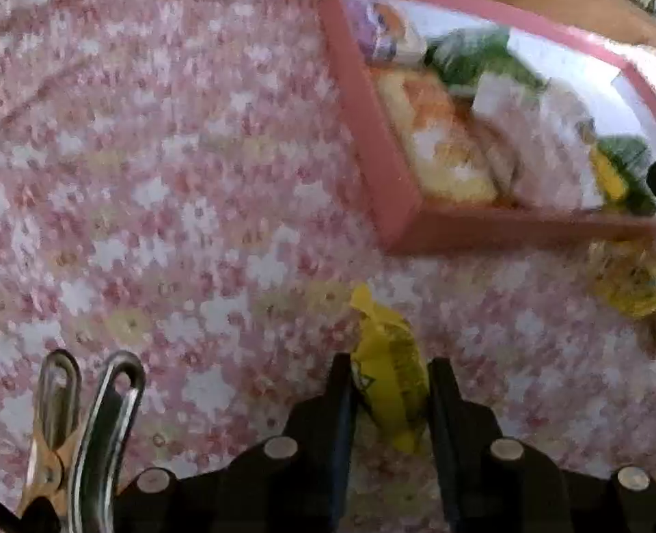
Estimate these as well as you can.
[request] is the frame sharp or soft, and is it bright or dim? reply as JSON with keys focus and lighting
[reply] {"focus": "soft", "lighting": "dim"}
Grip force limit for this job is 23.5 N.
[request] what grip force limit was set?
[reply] The grip force limit is 23.5 N.
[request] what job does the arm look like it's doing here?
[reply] It looks like it's picking up or placing a small wrapped item, possibly tidying the snacks near the box.
[request] How far back from the lens is the spot at [342, 294]? I need it in mm.
[reply] About 134 mm.
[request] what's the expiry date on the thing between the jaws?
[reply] Can't tell, no expiry date is readable in the photo.
[request] Quick one: depth of the spot at [208, 415]? I need it in mm.
[reply] I'd estimate 108 mm.
[request] Is the camera closer to the yellow snack packet seen at [391, 374] than to the spot at [275, 454]?
[reply] No
